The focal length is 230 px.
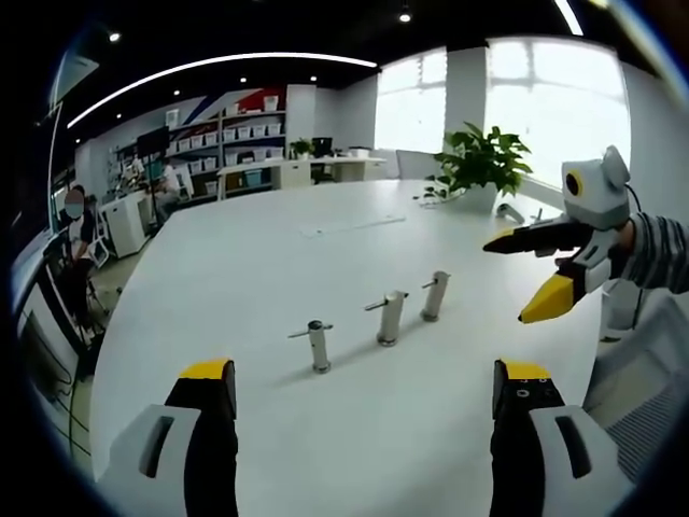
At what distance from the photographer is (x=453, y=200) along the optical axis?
92.3 centimetres

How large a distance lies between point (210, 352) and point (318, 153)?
3737 mm

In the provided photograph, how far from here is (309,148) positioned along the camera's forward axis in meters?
2.97

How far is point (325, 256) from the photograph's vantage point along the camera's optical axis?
0.42m

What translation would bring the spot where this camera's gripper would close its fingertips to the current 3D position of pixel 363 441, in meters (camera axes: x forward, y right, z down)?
(0.032, 0.001, 0.089)

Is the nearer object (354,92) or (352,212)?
(352,212)

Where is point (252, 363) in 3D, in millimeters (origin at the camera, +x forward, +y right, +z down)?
(210, -114, 108)

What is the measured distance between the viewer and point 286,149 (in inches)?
176.13

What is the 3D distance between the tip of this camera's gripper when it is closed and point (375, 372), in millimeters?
112

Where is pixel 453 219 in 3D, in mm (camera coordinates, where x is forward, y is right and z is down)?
(679, 307, -142)

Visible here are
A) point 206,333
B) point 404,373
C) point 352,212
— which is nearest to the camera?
point 404,373

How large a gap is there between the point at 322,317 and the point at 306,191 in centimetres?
79.4

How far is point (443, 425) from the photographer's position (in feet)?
0.51

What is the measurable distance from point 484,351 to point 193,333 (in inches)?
14.56

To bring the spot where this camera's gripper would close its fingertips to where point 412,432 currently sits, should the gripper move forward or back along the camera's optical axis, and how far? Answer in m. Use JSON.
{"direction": "forward", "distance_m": 0.038}

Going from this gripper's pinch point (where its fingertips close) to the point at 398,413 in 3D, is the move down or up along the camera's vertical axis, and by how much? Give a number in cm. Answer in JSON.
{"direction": "down", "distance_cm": 7.6}

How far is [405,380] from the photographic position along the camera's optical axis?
20.3 cm

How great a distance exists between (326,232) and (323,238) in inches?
1.56

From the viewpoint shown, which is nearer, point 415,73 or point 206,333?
point 206,333

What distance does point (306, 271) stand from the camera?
0.38 m

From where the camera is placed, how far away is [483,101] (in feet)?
6.13

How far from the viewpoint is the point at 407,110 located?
3.12m

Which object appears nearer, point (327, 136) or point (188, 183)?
point (188, 183)

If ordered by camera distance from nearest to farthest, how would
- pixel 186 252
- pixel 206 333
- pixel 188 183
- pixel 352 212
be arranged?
pixel 206 333 → pixel 186 252 → pixel 352 212 → pixel 188 183

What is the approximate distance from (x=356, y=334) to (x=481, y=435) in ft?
0.59

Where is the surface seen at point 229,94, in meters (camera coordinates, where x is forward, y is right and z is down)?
(3.537, -2.960, -3.901)

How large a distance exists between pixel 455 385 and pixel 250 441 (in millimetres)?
203
